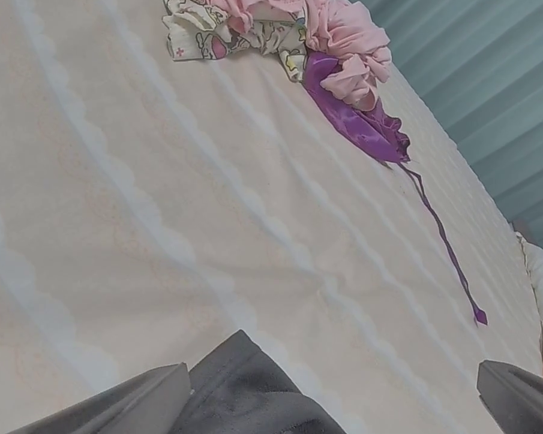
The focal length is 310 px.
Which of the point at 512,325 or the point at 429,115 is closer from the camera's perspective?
the point at 512,325

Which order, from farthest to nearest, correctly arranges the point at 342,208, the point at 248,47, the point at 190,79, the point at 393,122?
the point at 393,122
the point at 248,47
the point at 342,208
the point at 190,79

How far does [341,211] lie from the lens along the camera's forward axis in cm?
30.1

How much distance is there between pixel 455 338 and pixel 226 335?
298mm

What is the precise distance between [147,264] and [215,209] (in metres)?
0.06

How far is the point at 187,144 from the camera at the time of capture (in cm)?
22.8

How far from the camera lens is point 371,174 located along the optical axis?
38.9 cm

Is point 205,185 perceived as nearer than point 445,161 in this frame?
Yes

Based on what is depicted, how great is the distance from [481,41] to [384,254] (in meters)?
1.38

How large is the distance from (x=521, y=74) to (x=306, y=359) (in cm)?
154.0

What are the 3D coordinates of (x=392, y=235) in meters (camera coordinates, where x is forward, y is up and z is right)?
(0.344, -0.022, 0.140)

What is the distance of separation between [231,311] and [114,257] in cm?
7.1

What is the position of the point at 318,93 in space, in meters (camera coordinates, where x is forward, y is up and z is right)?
(0.405, 0.169, 0.060)

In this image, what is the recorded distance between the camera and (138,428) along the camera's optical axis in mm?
71

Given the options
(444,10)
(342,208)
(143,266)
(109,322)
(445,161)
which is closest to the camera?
(109,322)

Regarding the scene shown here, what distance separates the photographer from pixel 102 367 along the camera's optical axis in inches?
4.96

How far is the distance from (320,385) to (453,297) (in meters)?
0.28

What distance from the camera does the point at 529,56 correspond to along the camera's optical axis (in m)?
0.97

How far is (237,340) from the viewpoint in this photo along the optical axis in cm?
16.0

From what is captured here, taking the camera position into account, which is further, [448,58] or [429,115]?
[448,58]

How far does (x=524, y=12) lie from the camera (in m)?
0.91

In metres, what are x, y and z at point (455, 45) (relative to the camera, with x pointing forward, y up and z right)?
(1.144, 0.797, 0.809)

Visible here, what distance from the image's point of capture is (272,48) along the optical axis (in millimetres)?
375
